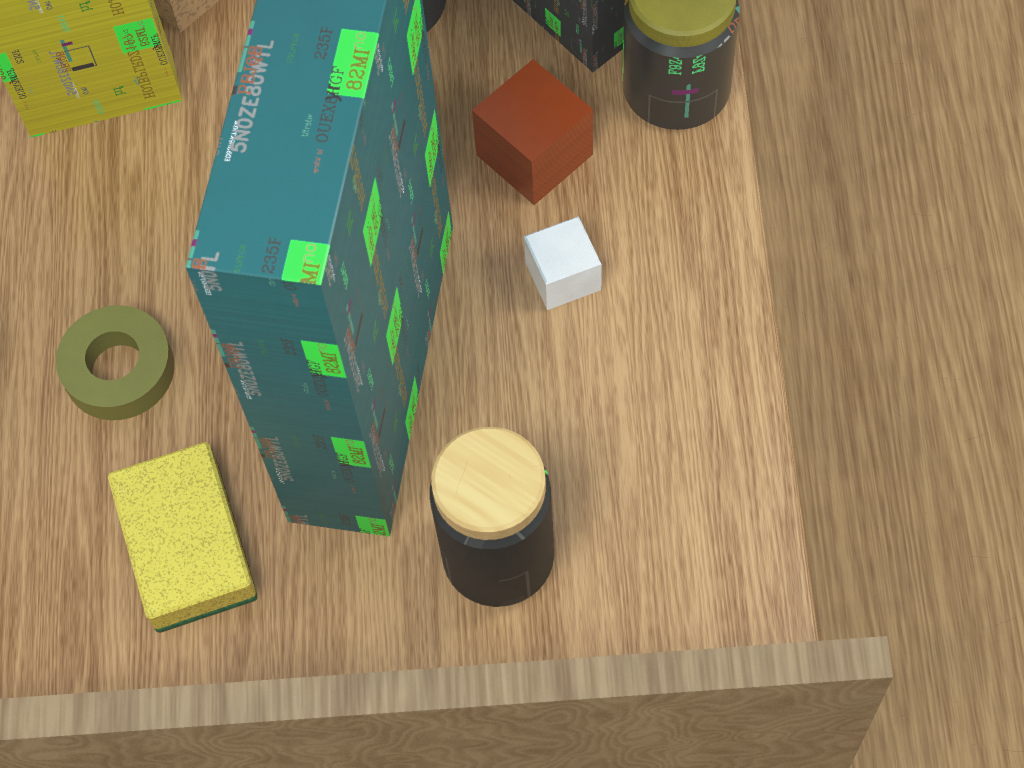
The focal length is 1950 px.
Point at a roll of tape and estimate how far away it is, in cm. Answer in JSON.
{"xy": [103, 337], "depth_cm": 115.4}
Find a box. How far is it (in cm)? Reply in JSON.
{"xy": [328, 249], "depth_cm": 83.8}
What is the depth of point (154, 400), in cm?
114.7
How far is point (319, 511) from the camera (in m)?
1.090
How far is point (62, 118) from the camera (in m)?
1.223
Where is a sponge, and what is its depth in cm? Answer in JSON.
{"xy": [182, 537], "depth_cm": 108.4}
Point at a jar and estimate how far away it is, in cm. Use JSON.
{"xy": [493, 516], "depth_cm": 98.5}
